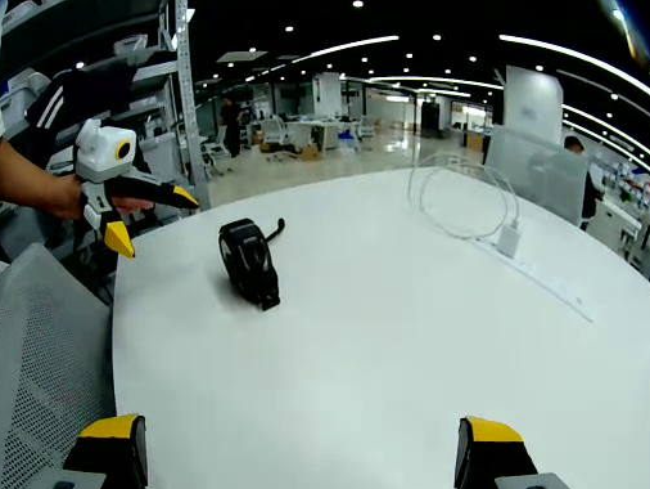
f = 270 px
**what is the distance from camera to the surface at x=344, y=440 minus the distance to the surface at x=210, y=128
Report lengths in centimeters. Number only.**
-470

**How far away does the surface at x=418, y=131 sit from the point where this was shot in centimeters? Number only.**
536

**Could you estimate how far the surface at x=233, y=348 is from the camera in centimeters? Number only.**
25

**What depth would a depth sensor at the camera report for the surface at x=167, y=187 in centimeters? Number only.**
34

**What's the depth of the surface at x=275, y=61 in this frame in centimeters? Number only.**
487

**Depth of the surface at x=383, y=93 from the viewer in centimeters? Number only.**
539

